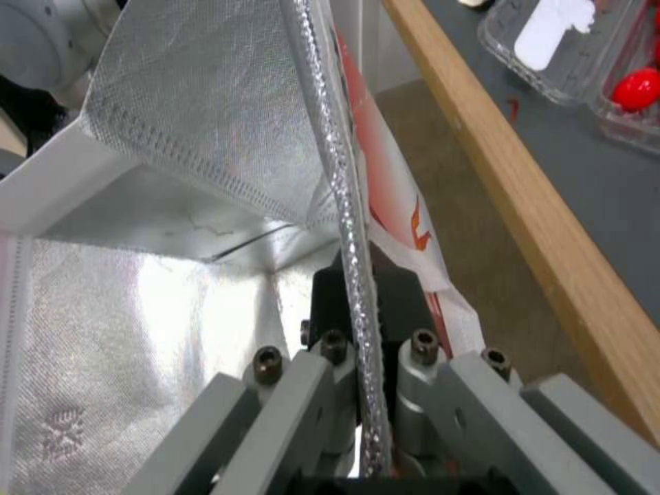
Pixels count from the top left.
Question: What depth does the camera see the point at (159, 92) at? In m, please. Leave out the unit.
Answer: 0.142

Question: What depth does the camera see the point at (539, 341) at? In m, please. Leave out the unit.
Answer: 0.926

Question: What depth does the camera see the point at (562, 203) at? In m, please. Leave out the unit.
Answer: 0.257

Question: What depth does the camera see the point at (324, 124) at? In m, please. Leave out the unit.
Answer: 0.100

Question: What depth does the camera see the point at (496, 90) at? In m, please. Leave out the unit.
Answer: 0.333

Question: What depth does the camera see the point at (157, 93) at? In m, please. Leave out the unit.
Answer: 0.141

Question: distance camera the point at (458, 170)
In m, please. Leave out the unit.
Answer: 1.256

